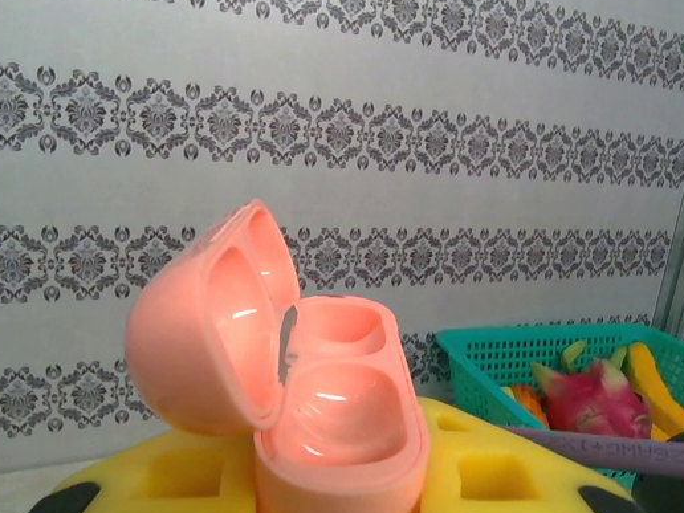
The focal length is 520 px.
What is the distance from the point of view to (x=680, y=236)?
0.790 meters

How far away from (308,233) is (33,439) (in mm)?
332

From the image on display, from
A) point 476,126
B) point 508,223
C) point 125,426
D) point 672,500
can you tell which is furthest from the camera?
point 508,223

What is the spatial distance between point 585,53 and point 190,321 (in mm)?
714

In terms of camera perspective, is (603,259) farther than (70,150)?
Yes

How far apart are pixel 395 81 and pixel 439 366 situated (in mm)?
358

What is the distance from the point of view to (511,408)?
0.495 meters

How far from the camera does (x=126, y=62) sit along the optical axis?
0.442 metres

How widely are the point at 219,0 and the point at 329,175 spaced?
19.6 cm

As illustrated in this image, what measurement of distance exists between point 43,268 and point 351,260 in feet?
1.002

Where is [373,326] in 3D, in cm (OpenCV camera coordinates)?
(0.6, 1.3, 10.1)

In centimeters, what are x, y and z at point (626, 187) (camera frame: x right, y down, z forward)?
(39.8, -9.7, 73.0)

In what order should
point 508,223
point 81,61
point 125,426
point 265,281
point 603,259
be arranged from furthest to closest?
point 603,259 > point 508,223 > point 125,426 > point 81,61 > point 265,281

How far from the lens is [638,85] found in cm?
68.7

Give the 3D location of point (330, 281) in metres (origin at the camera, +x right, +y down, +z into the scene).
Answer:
(-0.013, 0.028, 0.582)

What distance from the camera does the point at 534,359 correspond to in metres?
0.701

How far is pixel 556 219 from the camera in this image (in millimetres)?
693

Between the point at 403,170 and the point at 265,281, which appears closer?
the point at 265,281

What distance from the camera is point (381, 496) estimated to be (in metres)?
0.057

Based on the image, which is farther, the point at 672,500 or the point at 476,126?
the point at 476,126

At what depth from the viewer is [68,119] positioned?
1.432ft

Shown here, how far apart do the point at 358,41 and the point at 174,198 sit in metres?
0.241

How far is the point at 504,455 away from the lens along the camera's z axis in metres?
0.070
